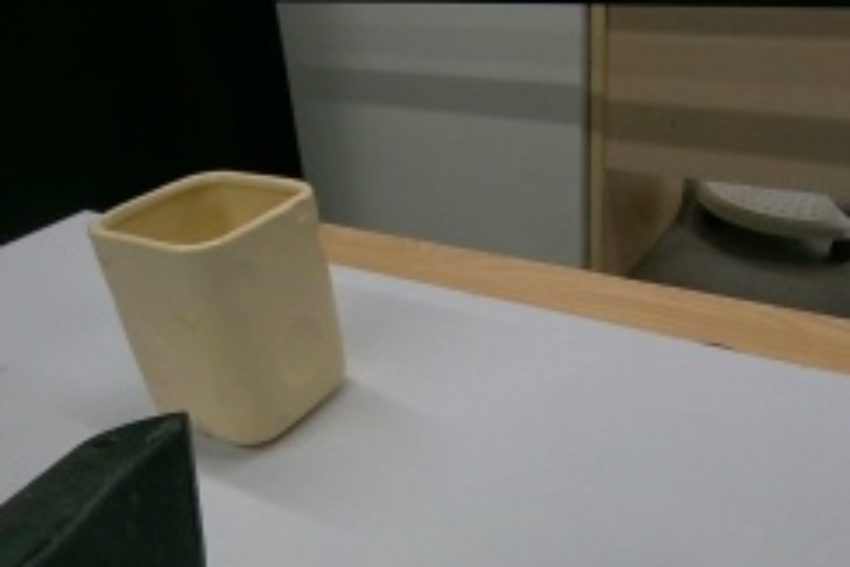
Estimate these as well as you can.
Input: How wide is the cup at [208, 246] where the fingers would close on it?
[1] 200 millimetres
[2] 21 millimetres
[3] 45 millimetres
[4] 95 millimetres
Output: 4
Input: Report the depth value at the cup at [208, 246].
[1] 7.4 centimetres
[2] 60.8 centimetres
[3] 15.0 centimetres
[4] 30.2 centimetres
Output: 4
